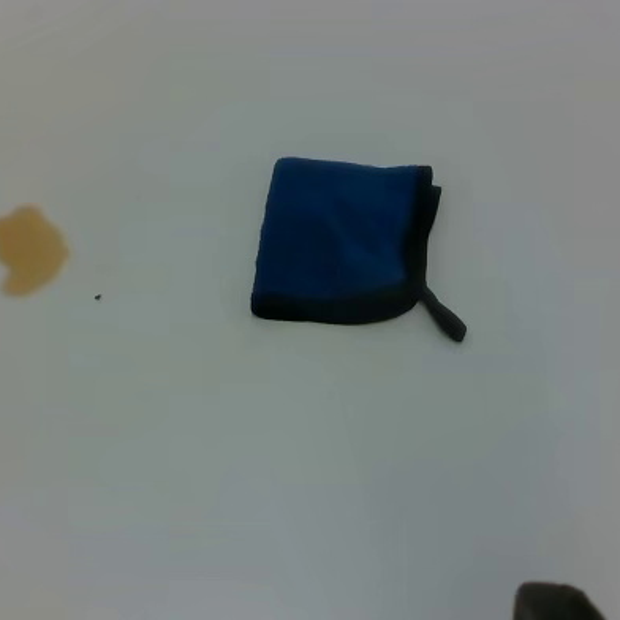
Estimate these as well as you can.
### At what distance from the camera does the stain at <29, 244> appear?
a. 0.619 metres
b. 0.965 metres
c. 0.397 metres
a

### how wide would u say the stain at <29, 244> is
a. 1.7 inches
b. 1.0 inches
a

